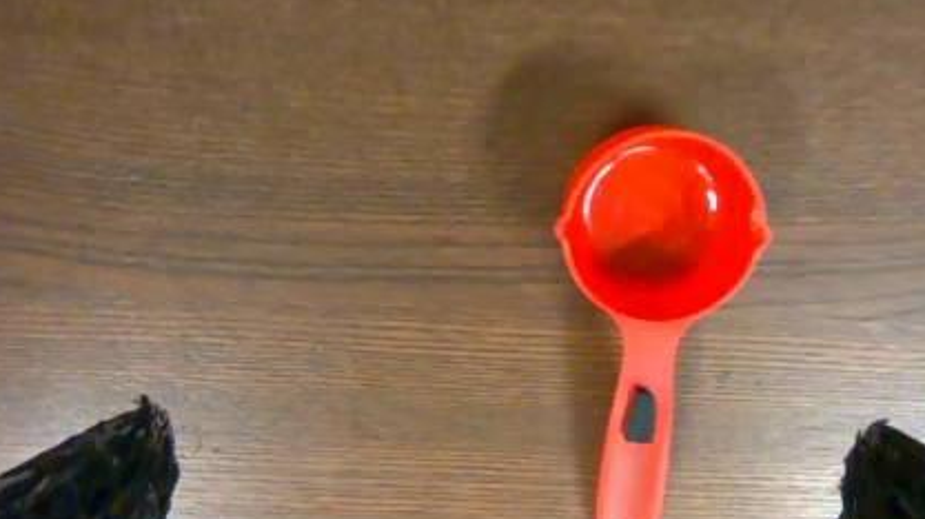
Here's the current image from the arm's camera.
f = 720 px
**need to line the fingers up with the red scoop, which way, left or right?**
Right

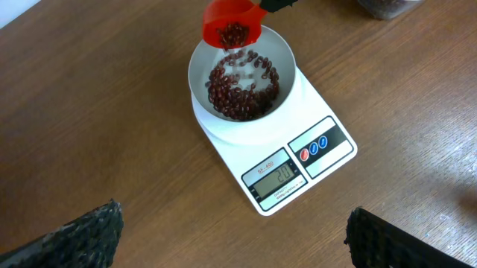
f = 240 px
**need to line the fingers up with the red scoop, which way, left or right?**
Left

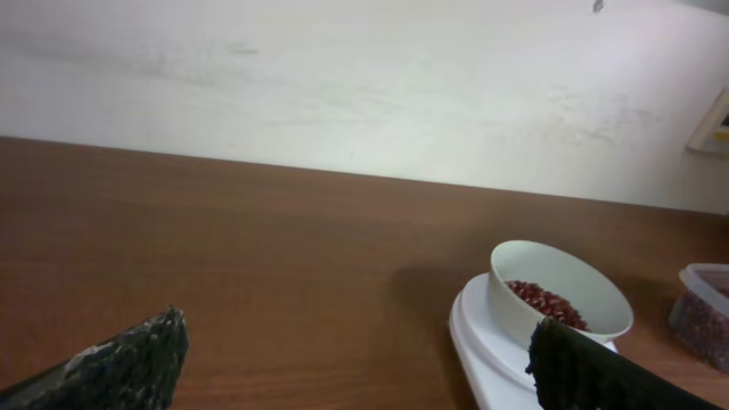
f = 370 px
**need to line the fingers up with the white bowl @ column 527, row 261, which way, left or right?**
Right

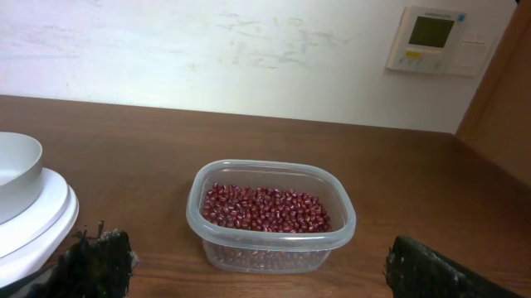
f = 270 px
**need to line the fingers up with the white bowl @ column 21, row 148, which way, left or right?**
Left

